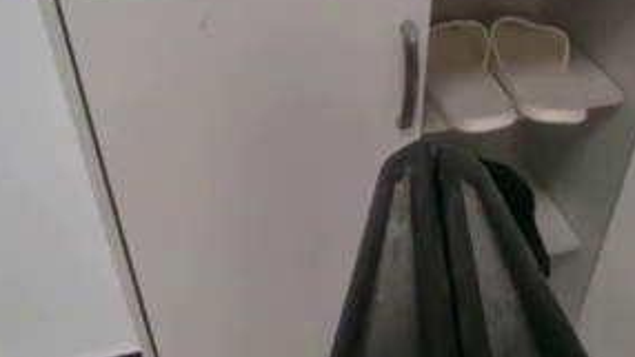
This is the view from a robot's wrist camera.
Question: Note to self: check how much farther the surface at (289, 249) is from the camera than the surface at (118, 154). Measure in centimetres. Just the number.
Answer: 11.6

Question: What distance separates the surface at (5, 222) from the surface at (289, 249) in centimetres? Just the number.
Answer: 47.3

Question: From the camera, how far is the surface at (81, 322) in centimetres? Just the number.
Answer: 111.9

